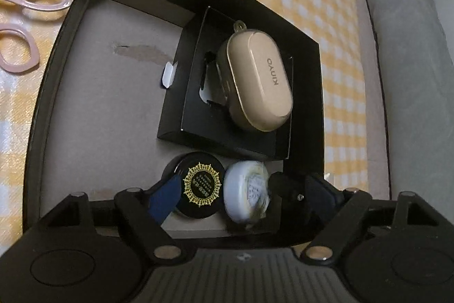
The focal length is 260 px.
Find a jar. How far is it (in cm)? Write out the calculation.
Location: (247, 192)
Edge pixels: (246, 160), (246, 225)
Apparent span = 225 - 160 = 65 px
Physical span ≈ 5.0 cm
Distance from the camera = focal length × physical span / apparent span = 260 × 5.0 / 65 = 20.0 cm
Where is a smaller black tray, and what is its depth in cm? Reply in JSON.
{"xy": [189, 114], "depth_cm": 16.5}
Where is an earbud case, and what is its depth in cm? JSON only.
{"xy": [261, 80], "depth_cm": 16.6}
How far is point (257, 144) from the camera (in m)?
0.204
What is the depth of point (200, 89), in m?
0.176
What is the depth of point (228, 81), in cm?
17.7
